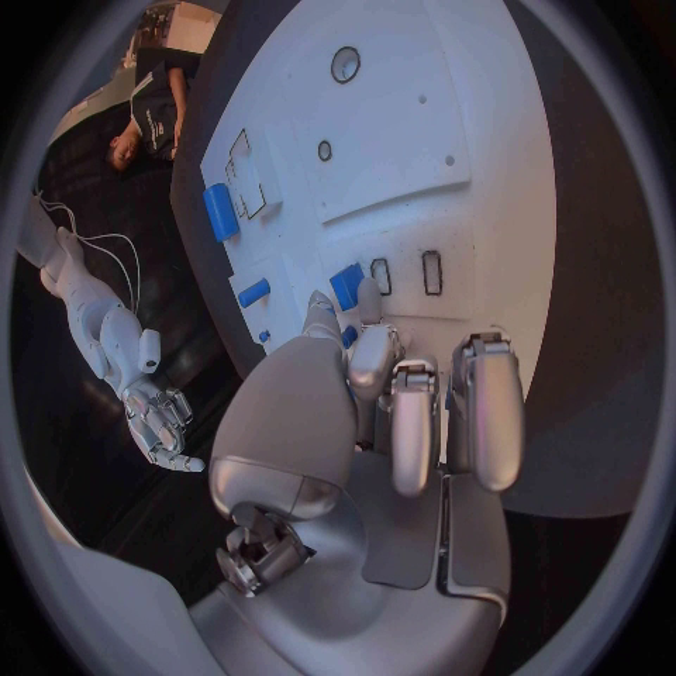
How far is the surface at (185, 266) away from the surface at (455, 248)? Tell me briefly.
1.098 m
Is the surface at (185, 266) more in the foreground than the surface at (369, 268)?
no
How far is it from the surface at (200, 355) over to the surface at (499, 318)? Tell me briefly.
About 1.260 m, straight-line.
